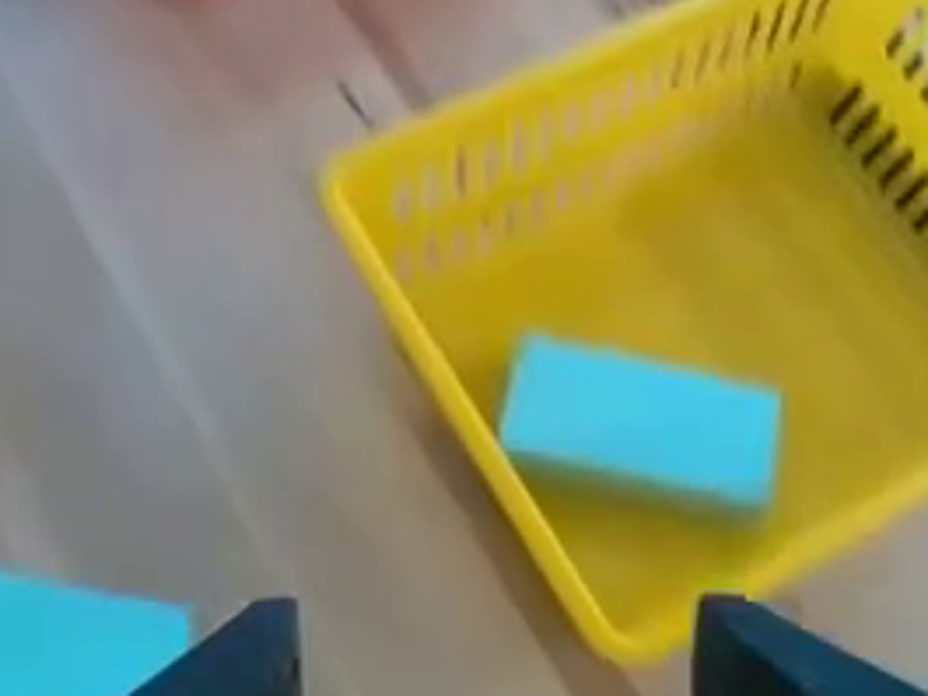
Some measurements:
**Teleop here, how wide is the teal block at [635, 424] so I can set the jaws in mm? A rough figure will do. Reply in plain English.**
It's about 28 mm across.

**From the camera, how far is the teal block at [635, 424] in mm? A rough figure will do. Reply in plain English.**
It's roughly 249 mm from the lens.

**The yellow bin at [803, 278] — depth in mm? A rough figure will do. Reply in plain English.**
Around 283 mm.

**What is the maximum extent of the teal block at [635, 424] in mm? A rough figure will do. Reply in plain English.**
Roughly 61 mm.

